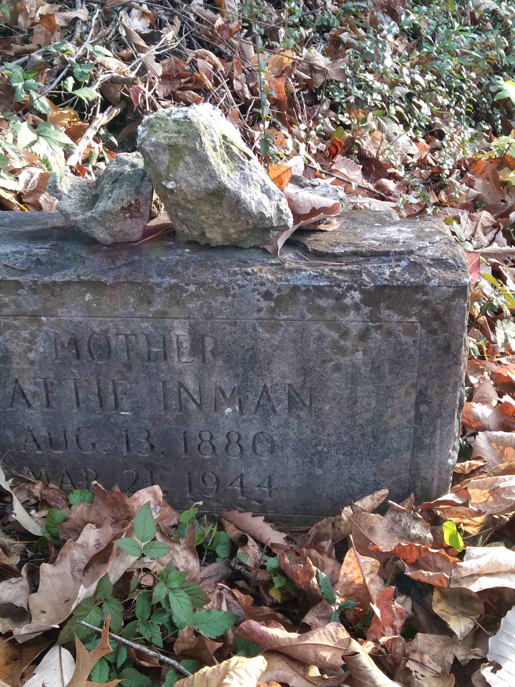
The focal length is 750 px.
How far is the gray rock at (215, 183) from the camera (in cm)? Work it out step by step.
Edges: (175, 107), (247, 247)
True span ≈ 12.7 cm
Apparent span = √((247 − 175)² + (247 − 107)²) = 157 px
Distance = focal length × true span / apparent span = 750 × 12.7 / 157 = 60.7 cm
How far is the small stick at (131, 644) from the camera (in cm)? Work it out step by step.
Edges: (80, 620), (191, 674)
True span ≈ 8.6 cm
Apparent span = √((191 − 80)² + (674 − 620)²) = 123 px
Distance = focal length × true span / apparent span = 750 × 8.6 / 123 = 52.4 cm
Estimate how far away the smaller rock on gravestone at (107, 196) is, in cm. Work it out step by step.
Edges: (46, 188), (153, 188)
True span ≈ 9.1 cm
Apparent span = 153 − 46 = 107 px
Distance = focal length × true span / apparent span = 750 × 9.1 / 107 = 63.8 cm
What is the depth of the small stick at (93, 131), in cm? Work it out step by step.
Edges: (114, 105), (66, 165)
True span ≈ 10.7 cm
Apparent span = √((114 − 66)² + (165 − 105)²) = 77 px
Distance = focal length × true span / apparent span = 750 × 10.7 / 77 = 104.2 cm
